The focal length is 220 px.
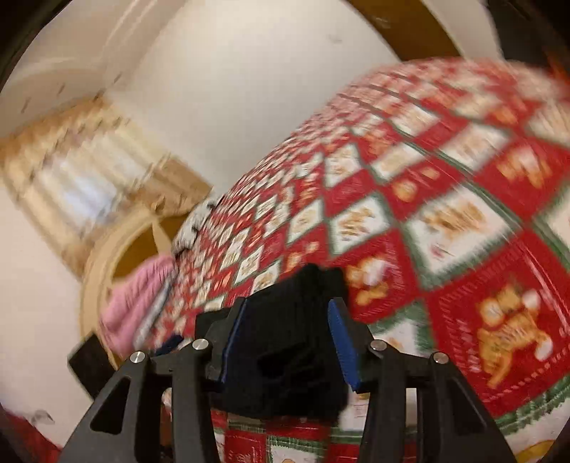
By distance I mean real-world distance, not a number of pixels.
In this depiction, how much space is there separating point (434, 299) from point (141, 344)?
3.240 feet

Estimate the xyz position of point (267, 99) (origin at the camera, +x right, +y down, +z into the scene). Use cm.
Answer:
(-20.1, -146.0, 183.0)

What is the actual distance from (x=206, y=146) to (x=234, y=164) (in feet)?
1.246

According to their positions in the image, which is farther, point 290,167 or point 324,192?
point 290,167

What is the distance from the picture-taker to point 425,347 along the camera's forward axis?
0.352 feet

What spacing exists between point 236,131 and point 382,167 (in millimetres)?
2110

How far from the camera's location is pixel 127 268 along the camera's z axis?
1144 millimetres

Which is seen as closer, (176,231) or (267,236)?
(267,236)

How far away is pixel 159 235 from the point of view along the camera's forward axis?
1446 mm

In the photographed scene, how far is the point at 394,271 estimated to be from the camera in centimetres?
17.2

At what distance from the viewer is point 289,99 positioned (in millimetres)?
1839

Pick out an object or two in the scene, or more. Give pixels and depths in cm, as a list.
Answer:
- pink pillow [137,303]: 80.2 cm

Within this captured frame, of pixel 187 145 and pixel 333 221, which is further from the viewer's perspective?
pixel 187 145

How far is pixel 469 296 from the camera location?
0.337ft

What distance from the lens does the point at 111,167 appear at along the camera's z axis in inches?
50.64

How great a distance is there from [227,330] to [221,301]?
1.278 ft

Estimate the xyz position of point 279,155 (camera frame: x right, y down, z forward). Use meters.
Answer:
(-0.039, -0.440, 1.013)

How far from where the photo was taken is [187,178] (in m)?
1.881
